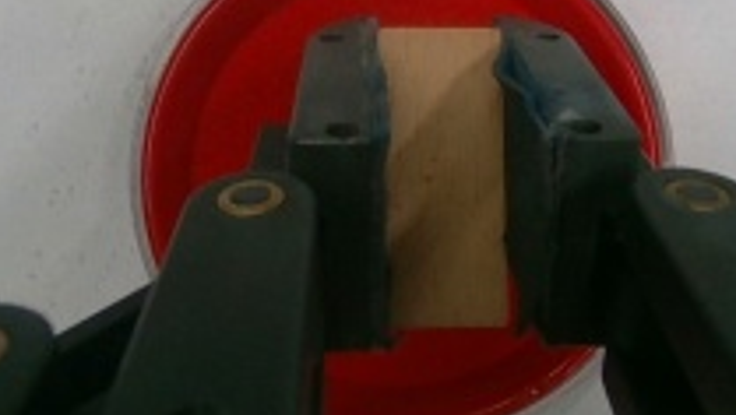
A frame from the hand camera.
Is distance camera to the small wooden block smaller than 21 cm? Answer yes or no. yes
Who's closer to the camera, the surface at x=424, y=124 or the surface at x=110, y=339? That's the surface at x=110, y=339.
